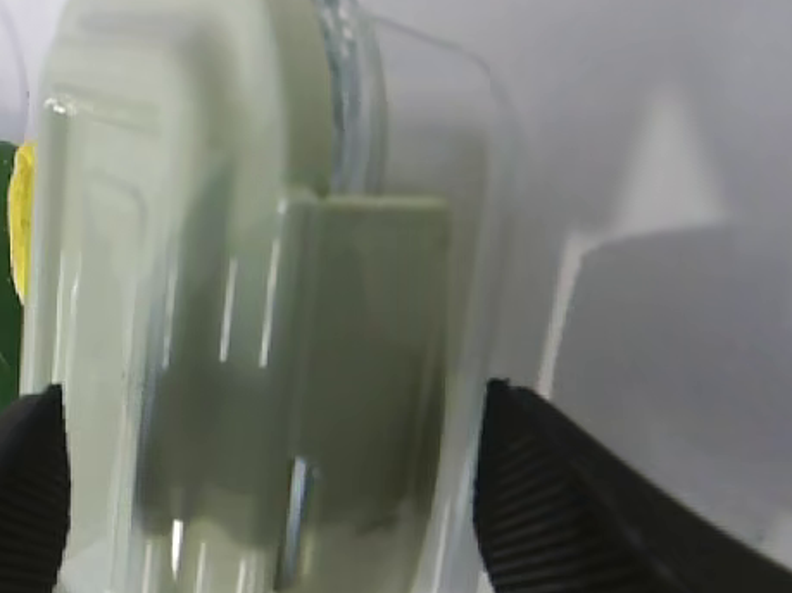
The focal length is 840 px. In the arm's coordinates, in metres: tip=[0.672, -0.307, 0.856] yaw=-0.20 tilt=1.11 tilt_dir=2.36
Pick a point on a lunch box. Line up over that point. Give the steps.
Lunch box: at (237, 362)
Spot straight below the gripper: (268, 441)
Offset right in the picture ≈ 0.009 m (measured in the arm's xy plane; from this camera angle, the point appears left of the landing spot)
Offset up in the picture ≈ 0.012 m
Picture right, in the arm's axes = (cos(yaw), sin(yaw)) = (cos(-0.20), sin(-0.20)) = (0.980, -0.199)
Picture up, in the arm's axes = (-sin(yaw), cos(yaw)) = (0.199, 0.980)
Move = offset right × picture right + offset up × picture up = 0.009 × (0.980, -0.199) + 0.012 × (0.199, 0.980) = (0.011, 0.010) m
Target = tip + move = (0.672, -0.307) + (0.011, 0.010) = (0.683, -0.297) m
Distance to move = √(0.011² + 0.010²) = 0.015 m
Lined up before moving (within 0.02 m)? 0.015 < 0.02, so yes
